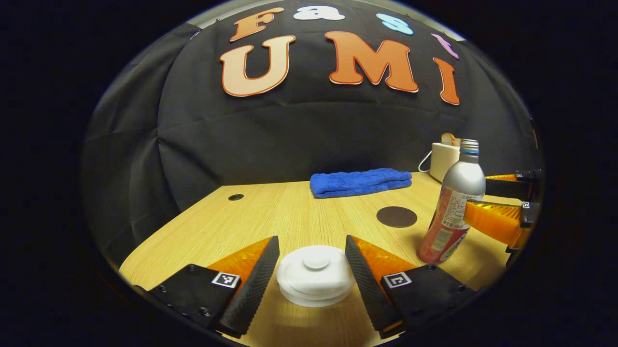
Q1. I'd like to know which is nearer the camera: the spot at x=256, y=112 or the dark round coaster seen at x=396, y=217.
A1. dark round coaster seen at x=396, y=217

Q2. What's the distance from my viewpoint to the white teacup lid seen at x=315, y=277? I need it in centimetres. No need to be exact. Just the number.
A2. 11

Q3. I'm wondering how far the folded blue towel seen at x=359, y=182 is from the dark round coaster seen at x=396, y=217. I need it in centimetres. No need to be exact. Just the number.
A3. 21

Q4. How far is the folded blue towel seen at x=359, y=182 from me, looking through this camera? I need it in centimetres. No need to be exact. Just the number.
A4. 48

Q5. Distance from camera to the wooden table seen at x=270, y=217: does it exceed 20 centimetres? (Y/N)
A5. Y.

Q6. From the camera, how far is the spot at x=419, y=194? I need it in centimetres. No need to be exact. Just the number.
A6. 38

